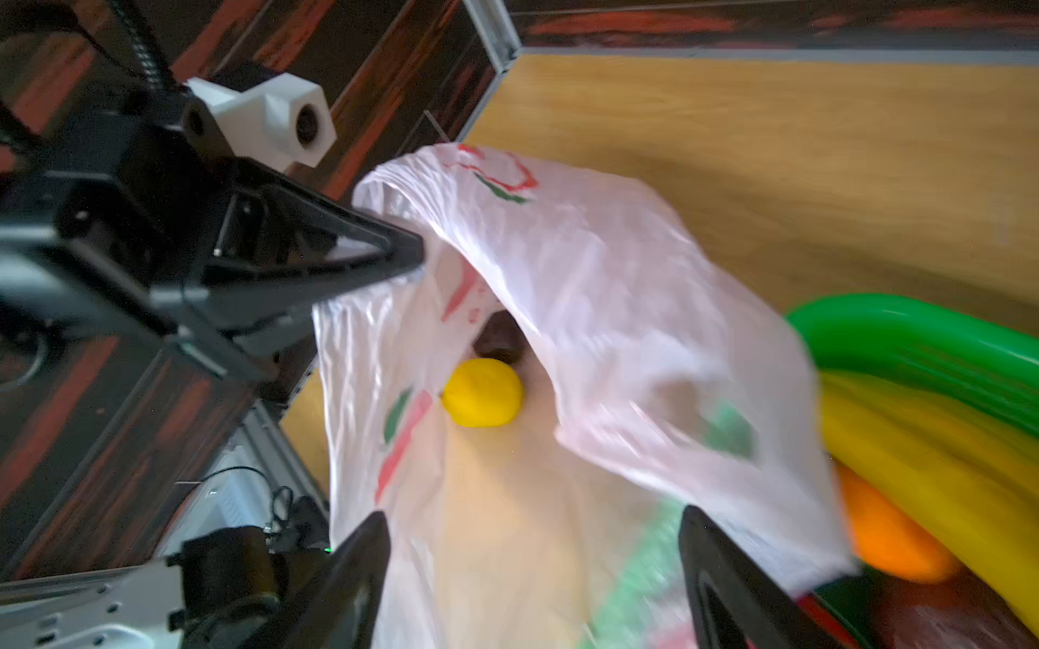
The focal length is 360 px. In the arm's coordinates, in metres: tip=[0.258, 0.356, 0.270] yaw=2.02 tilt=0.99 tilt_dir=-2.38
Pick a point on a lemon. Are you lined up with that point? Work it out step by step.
Lemon: at (481, 397)
Spot straight below the gripper: (659, 515)
Error right in the image ≈ -0.145 m
Error up in the image ≈ 0.099 m
Image right, in the arm's axes = (cos(yaw), sin(yaw)) = (cos(2.02), sin(2.02)) = (-0.434, 0.901)
Image up, in the arm's axes = (-sin(yaw), cos(yaw)) = (-0.901, -0.434)
Move = error right · image right + error up · image up = -0.145 · (-0.434, 0.901) + 0.099 · (-0.901, -0.434) = (-0.026, -0.174) m
Goal = tip + move = (0.258, 0.356) + (-0.026, -0.174) = (0.232, 0.182) m
Length of the move = √((-0.026)² + (-0.174)²) = 0.176 m
Lined up (within 0.02 m)? 0.176 ≥ 0.02, so no
